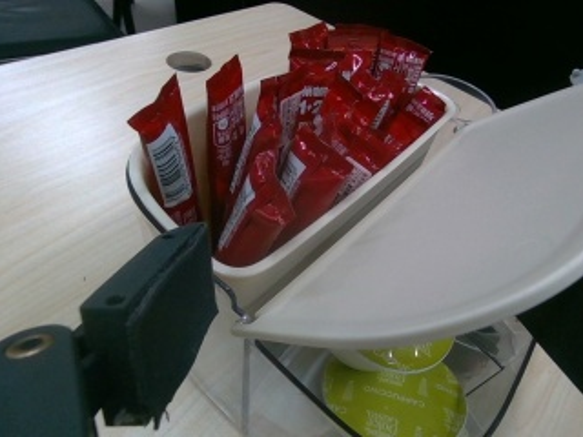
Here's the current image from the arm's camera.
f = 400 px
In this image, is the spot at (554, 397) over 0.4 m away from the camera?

Nope.

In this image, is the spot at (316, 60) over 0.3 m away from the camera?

Nope.

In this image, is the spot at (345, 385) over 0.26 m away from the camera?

Nope.

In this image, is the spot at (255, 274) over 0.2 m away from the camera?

Nope.

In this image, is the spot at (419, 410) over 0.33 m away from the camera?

Nope.

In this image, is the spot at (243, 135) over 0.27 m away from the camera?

Nope.

